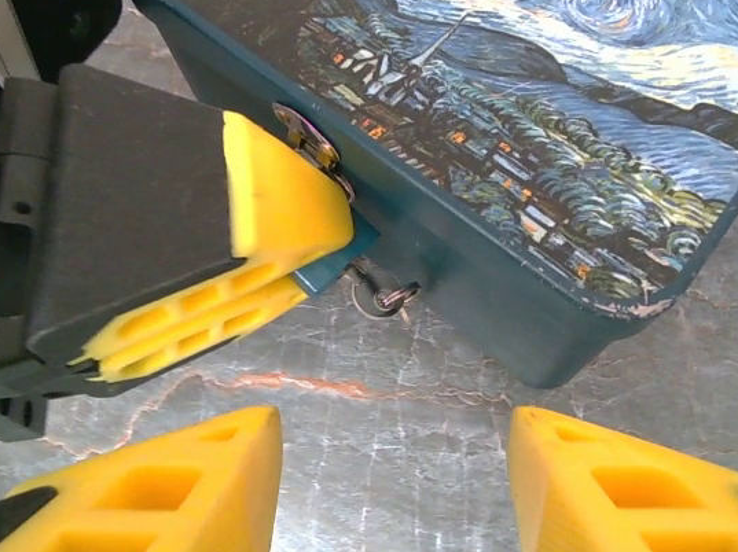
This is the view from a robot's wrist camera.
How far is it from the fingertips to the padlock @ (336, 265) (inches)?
2.1 in
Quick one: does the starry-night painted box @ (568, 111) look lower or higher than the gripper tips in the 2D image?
higher
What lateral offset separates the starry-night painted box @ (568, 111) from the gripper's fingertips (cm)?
right 3.9 cm
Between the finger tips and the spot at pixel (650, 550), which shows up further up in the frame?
the finger tips
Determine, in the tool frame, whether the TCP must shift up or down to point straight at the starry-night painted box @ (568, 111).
up
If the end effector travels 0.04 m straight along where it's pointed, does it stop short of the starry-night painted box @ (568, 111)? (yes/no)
yes
